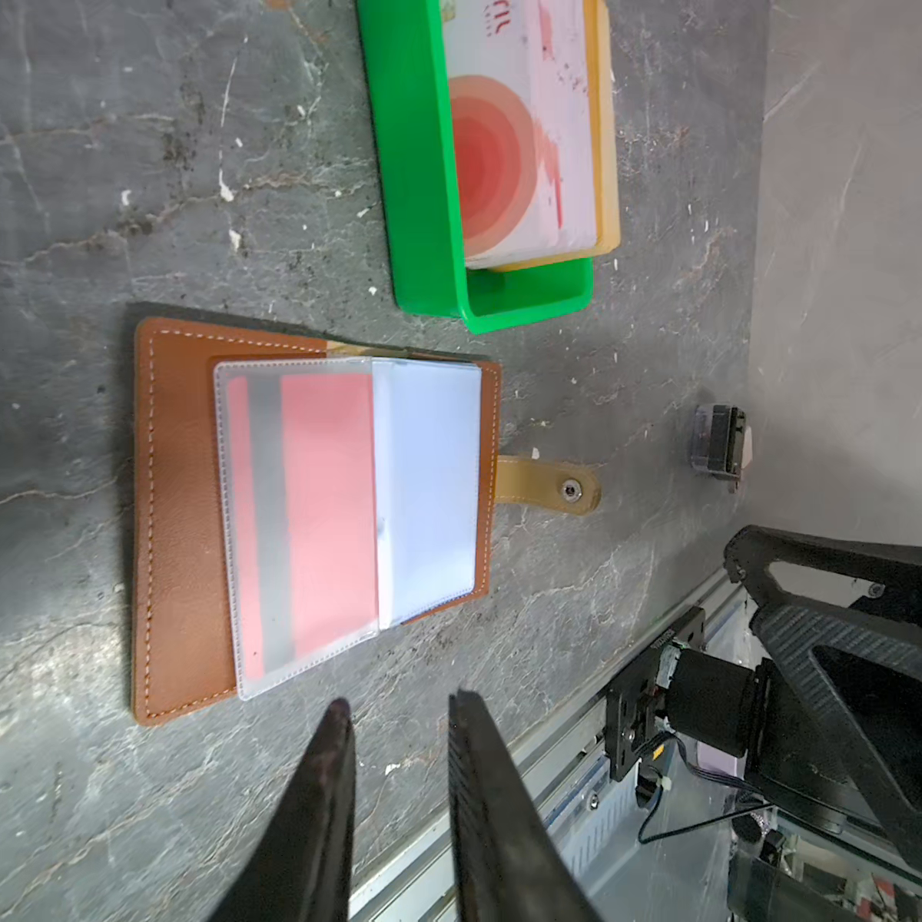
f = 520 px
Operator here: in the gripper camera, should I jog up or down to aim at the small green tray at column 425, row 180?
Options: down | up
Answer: up
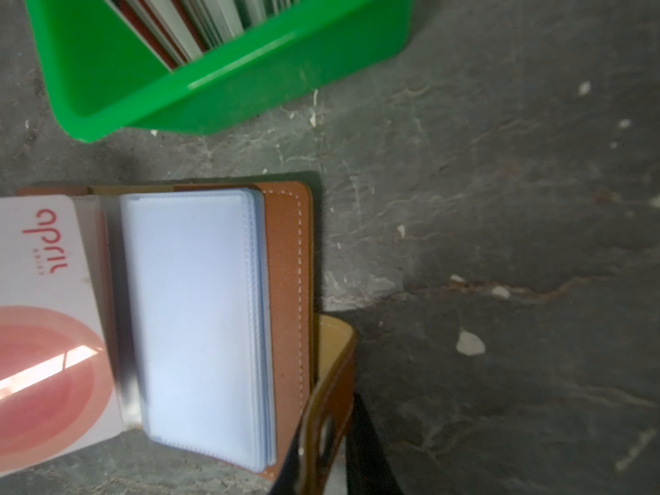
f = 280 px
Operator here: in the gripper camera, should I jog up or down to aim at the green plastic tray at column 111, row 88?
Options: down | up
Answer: up
